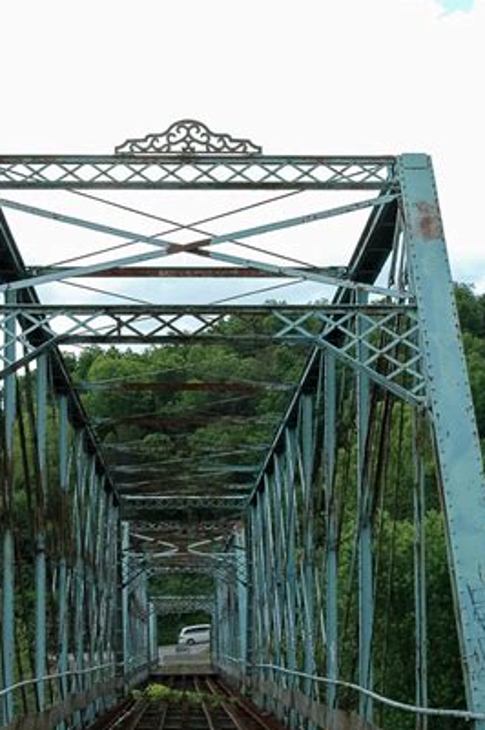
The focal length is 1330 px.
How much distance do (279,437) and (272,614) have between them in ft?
15.6

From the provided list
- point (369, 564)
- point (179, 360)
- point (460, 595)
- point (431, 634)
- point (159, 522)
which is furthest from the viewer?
point (159, 522)

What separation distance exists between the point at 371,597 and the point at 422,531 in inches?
96.3

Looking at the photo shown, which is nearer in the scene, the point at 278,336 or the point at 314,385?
the point at 278,336

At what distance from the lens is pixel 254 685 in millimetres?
30333

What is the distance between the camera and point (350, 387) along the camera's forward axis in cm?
1819

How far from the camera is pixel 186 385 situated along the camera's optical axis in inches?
771

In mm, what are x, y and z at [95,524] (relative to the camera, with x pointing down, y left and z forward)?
(3347, 3078, 27657)

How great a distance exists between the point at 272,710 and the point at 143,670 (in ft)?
79.1

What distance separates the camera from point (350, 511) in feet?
133

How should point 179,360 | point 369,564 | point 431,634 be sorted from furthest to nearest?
point 179,360
point 431,634
point 369,564

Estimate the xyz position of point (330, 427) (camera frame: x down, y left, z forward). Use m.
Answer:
(0.76, -1.07, 16.13)

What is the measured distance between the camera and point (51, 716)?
1411 cm

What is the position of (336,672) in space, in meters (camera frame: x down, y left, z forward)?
(3.58, -1.10, 15.39)

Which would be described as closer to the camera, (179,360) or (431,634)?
(431,634)

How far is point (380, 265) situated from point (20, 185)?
402 cm

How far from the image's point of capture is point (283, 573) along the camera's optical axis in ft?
81.9

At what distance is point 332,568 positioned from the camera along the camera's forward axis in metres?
15.6

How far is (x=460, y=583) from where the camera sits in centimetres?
814

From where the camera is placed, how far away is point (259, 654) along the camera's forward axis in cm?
3126

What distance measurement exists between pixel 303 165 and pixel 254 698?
21.6 metres

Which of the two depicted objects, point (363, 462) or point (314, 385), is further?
point (314, 385)

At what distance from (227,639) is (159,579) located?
20.7 meters
